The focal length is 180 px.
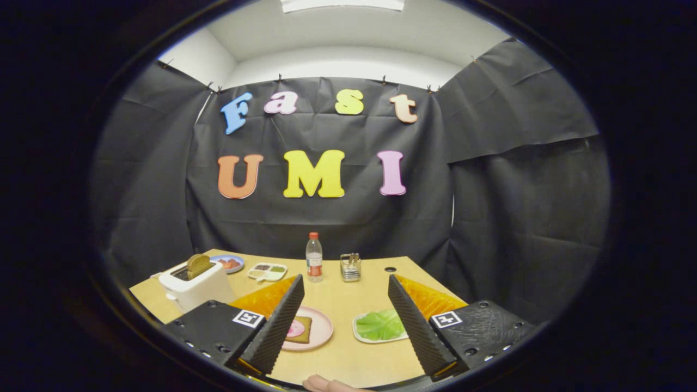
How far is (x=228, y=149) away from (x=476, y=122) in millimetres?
1566

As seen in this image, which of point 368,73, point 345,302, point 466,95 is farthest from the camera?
point 368,73

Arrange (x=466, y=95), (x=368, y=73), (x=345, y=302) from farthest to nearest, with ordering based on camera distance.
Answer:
(x=368, y=73), (x=466, y=95), (x=345, y=302)

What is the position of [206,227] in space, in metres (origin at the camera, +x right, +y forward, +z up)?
(-0.964, 0.822, -0.212)

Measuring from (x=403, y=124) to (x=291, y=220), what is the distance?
3.309ft

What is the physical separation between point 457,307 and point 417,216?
104.8cm

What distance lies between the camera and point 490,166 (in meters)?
0.71

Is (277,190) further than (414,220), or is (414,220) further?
(414,220)

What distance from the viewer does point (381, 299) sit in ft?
1.65

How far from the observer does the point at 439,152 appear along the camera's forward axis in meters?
1.05

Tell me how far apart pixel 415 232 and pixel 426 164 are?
0.51 metres

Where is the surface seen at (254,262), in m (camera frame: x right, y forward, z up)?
(-0.505, 0.735, -0.369)

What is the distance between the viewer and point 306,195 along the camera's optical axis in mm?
987

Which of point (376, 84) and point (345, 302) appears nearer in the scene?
point (345, 302)

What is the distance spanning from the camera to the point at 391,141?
1.06m

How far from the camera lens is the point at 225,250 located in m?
0.85

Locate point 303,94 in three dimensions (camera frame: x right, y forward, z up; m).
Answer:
(-0.354, 0.977, 0.845)

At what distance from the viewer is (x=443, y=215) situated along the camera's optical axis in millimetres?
1041

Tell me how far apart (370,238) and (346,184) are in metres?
0.40

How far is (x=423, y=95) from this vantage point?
3.483ft

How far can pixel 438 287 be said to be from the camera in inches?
20.96

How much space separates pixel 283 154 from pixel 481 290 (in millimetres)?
1501
